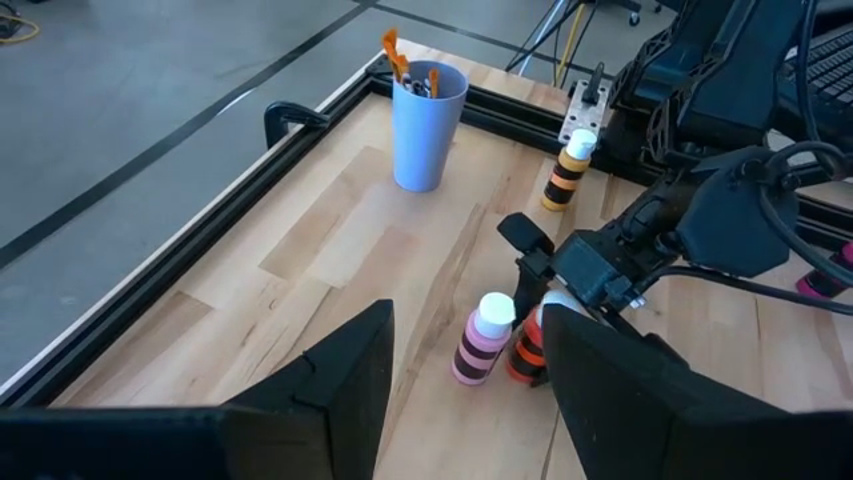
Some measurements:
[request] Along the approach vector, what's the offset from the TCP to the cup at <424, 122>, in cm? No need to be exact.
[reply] ~35 centimetres
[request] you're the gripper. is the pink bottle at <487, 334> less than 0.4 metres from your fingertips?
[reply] Yes
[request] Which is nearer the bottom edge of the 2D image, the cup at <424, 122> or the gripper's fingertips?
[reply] The gripper's fingertips
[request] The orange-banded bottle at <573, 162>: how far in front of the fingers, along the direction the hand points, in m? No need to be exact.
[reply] ~0.37 metres
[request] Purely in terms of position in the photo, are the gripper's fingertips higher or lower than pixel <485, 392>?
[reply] Higher
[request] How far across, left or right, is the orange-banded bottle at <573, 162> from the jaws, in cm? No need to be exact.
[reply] Right: 14 centimetres
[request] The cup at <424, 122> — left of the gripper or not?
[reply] Yes
